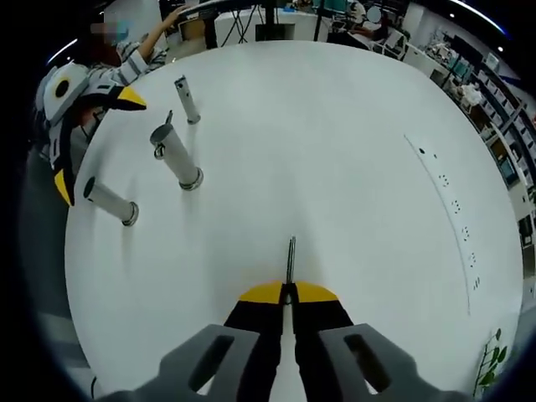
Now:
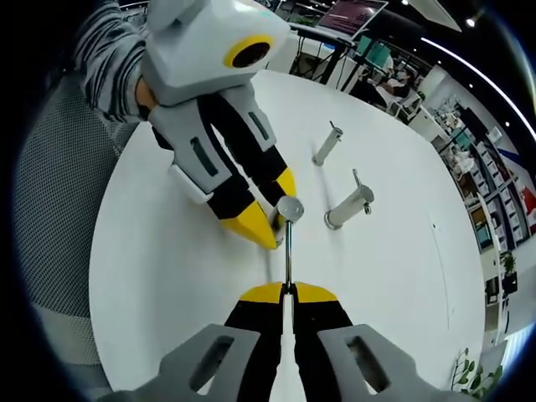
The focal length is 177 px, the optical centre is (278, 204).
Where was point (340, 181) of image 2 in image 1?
[218, 129]
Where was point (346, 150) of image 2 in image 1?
[244, 92]
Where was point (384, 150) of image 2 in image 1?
[321, 75]
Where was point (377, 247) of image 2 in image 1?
[266, 200]
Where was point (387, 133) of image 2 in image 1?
[334, 60]
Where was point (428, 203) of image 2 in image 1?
[407, 123]
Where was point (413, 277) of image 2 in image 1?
[370, 243]
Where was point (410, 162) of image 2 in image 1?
[373, 81]
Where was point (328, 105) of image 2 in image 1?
[244, 59]
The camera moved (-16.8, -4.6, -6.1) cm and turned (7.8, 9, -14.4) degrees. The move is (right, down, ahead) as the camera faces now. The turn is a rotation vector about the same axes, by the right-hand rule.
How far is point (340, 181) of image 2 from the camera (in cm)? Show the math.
Match in image 1: (218, 129)
Lens distortion: too large to triangulate
Estimated depth ≈ 24.6 cm
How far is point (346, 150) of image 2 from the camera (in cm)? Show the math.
Match in image 1: (244, 92)
Lens distortion: too large to triangulate
Estimated depth ≈ 29.2 cm
